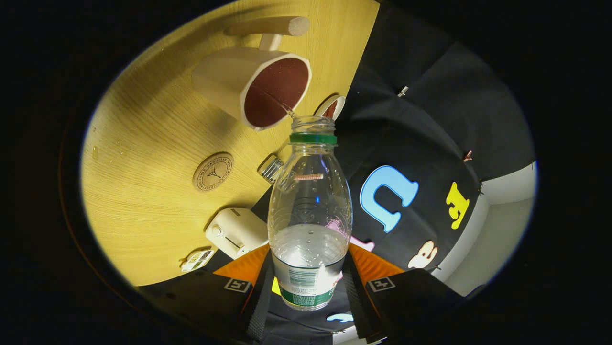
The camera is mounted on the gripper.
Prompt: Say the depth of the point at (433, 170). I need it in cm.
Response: The point at (433, 170) sits about 73.9 cm away.

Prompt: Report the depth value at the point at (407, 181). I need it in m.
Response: The depth is 0.713 m.

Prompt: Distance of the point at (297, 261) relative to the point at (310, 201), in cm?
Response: roughly 4.9 cm

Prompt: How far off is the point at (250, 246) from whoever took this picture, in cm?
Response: 32.1 cm.

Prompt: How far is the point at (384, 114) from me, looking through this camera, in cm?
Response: It's about 80.6 cm away.

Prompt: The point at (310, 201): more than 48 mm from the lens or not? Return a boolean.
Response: true

